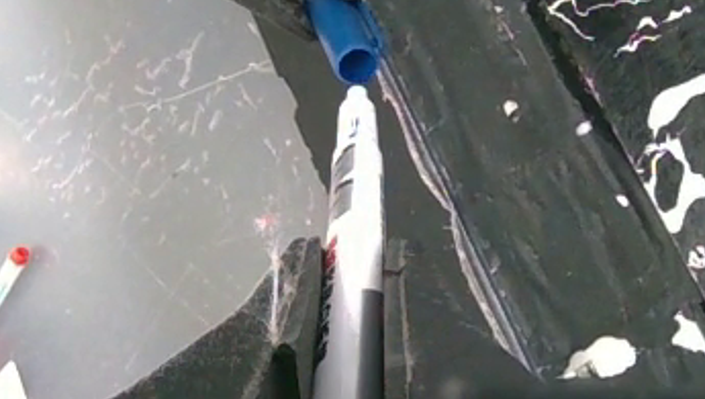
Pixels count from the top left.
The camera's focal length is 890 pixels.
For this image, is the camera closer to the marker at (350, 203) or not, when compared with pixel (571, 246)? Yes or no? yes
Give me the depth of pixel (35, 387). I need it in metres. 0.575 metres
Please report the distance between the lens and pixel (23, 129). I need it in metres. 0.562 metres
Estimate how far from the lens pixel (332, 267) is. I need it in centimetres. 13.0 centimetres
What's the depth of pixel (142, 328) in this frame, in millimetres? 483 millimetres
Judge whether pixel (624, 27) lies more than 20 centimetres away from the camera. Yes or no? yes
